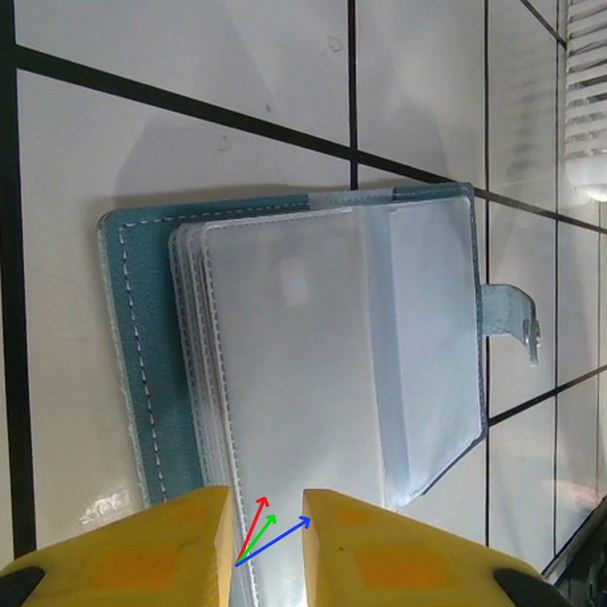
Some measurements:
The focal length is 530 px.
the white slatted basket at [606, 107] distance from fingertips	307 millimetres
